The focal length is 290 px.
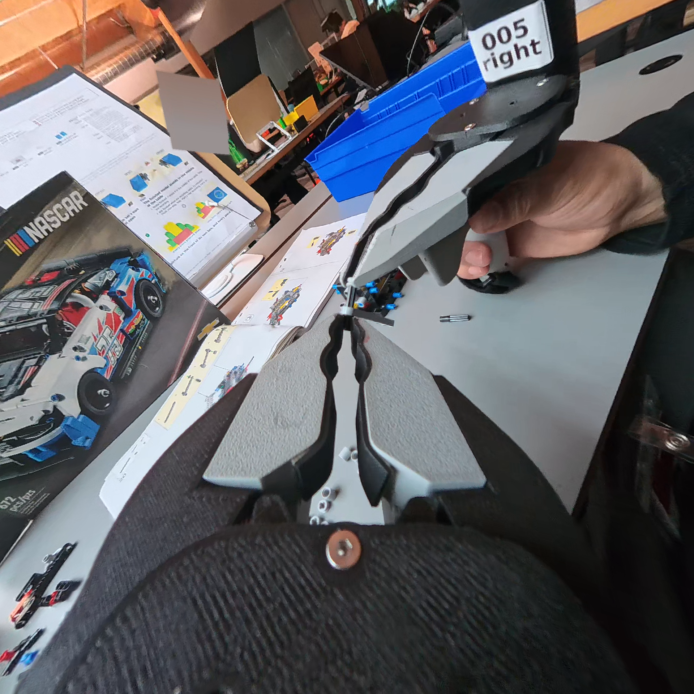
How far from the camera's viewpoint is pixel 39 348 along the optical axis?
0.360 m

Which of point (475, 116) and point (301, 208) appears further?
point (301, 208)

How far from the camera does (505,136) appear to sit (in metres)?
0.146

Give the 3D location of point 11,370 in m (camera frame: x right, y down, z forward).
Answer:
(-0.404, 0.029, 0.351)

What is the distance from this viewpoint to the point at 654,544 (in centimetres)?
15.2

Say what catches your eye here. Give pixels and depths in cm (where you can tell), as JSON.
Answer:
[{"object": "grey table", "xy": [507, 375], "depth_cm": 19.4}, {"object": "thin black axle", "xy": [349, 298], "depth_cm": 15.1}, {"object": "short dark pin", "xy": [454, 318], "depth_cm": 24.5}, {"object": "dark grey holed beam", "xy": [375, 320]}, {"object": "blue bin", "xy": [394, 131], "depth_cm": 44.0}, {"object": "open instruction booklet", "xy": [300, 270], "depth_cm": 47.5}]

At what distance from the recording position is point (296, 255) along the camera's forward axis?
53.0 cm

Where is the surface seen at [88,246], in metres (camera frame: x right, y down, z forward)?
(-0.318, -0.123, 0.358)

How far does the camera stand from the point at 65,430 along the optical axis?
1.302 ft

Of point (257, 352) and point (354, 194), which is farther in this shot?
point (354, 194)

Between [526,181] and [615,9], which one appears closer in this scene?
[526,181]

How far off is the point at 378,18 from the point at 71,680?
133.6cm

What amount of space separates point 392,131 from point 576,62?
0.326 metres

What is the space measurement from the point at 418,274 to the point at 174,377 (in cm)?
42.1

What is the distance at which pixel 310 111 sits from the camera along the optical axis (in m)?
2.131

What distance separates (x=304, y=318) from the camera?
0.368 meters

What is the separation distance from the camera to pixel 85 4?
3903mm

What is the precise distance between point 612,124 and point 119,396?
0.695 metres
